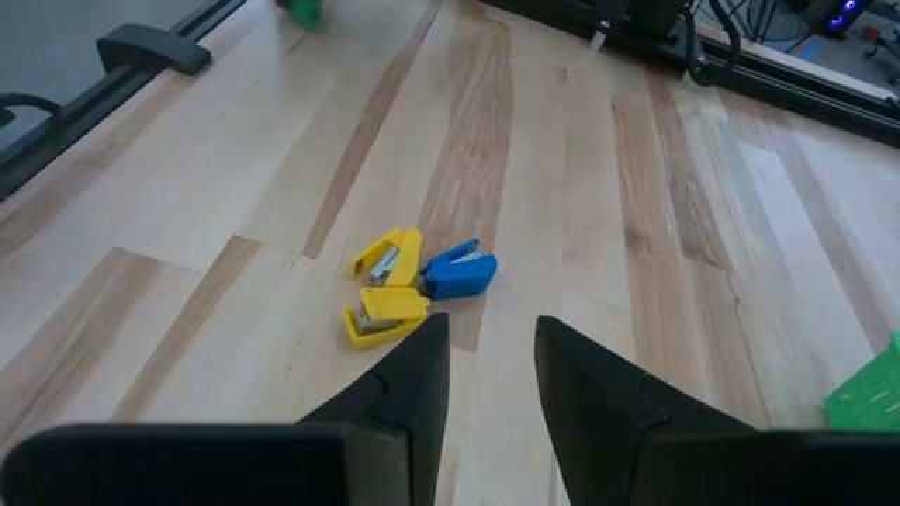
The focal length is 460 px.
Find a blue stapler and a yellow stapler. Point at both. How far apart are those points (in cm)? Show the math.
Blue stapler: at (457, 273), depth ≈ 23.0 cm
Yellow stapler: at (391, 311), depth ≈ 20.7 cm
Gap across the image ≈ 3.4 cm
Depth gap = 23.0 - 20.7 = 2.3 cm
Total distance = √(gap across the image² + depth gap²) = √(3.4² + 2.3²) = 4.1 cm
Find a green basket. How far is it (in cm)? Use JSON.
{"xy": [864, 402], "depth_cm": 23.1}
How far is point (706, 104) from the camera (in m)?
0.467
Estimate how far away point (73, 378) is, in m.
0.173
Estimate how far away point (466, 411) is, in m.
0.206
